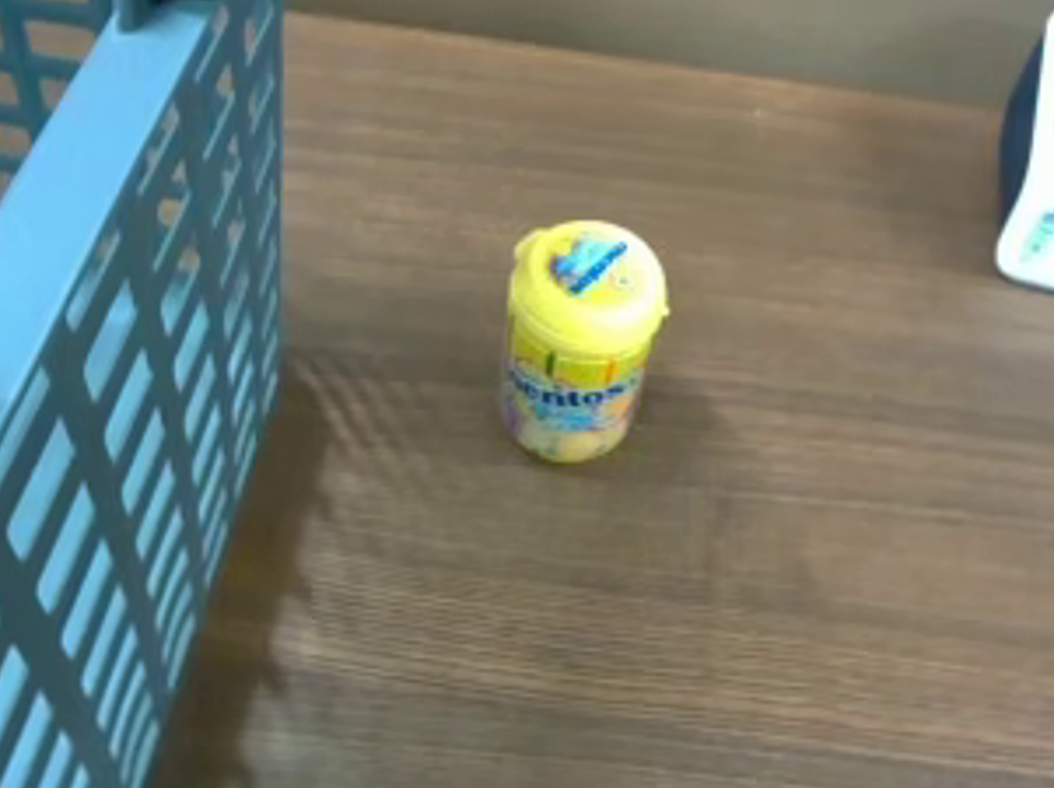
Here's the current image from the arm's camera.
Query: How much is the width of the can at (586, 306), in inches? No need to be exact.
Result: Approximately 2 in
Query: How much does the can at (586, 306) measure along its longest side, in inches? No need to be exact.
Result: Approximately 4 in
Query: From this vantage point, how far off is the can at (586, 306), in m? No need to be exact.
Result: Approximately 0.40 m
